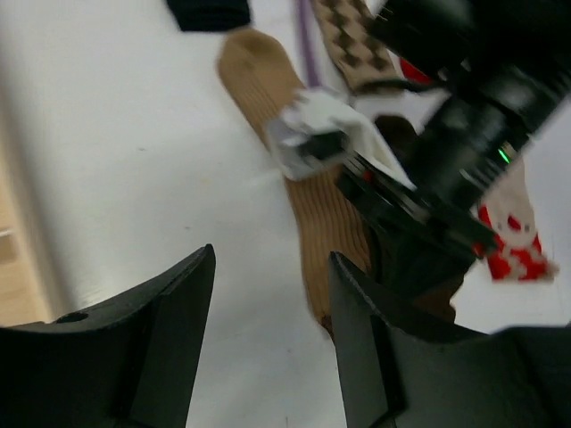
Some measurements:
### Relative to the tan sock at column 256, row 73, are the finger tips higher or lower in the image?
lower

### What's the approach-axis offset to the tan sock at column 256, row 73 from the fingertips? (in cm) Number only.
23.3

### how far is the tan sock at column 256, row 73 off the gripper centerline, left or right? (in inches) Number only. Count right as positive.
-0.9

